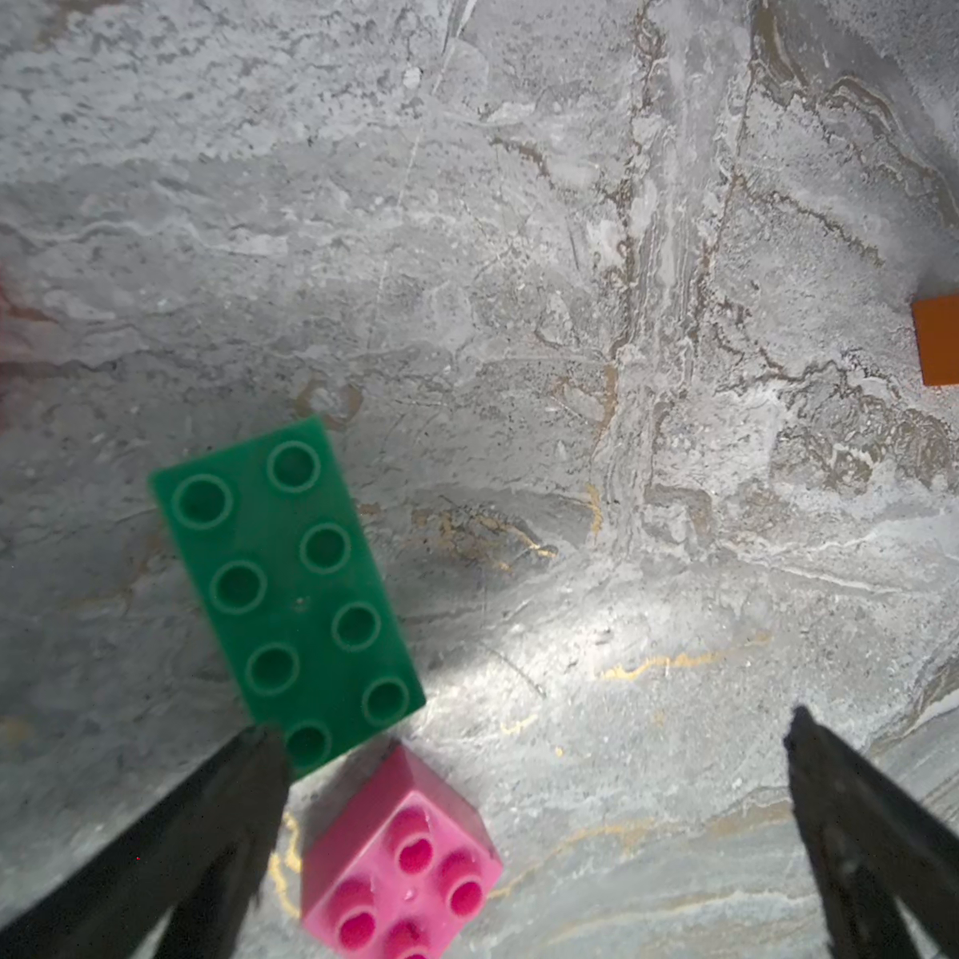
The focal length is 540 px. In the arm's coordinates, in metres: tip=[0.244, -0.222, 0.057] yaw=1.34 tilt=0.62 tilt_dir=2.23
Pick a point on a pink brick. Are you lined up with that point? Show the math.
Pink brick: at (403, 868)
Going straight down, the gripper lands at: (463, 664)
Error right in the image ≈ -0.018 m
Error up in the image ≈ -0.031 m
Image right, in the arm's axes = (cos(yaw), sin(yaw)) = (cos(1.34), sin(1.34)) = (0.229, 0.973)
Image up, in the arm's axes = (-sin(yaw), cos(yaw)) = (-0.973, 0.229)
Move = error right · image right + error up · image up = -0.018 · (0.229, 0.973) + (-0.031) · (-0.973, 0.229) = (0.026, -0.025) m
Target = tip + move = (0.244, -0.222) + (0.026, -0.025) = (0.270, -0.247) m
Distance to move = √(0.026² + (-0.025)²) = 0.036 m
Lined up (within 0.02 m)? 0.036 ≥ 0.02, so no
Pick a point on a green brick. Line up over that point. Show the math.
Green brick: at (258, 511)
Going straight down, the gripper lands at: (463, 664)
Error right in the image ≈ -0.046 m
Error up in the image ≈ 0.041 m
Image right, in the arm's axes = (cos(yaw), sin(yaw)) = (cos(1.34), sin(1.34)) = (0.229, 0.973)
Image up, in the arm's axes = (-sin(yaw), cos(yaw)) = (-0.973, 0.229)
Move = error right · image right + error up · image up = -0.046 · (0.229, 0.973) + 0.041 · (-0.973, 0.229) = (-0.050, -0.035) m
Target = tip + move = (0.244, -0.222) + (-0.050, -0.035) = (0.194, -0.257) m
Distance to move = √((-0.050)² + (-0.035)²) = 0.061 m
Lined up to begin with (within 0.02 m)? 0.061 ≥ 0.02, so no
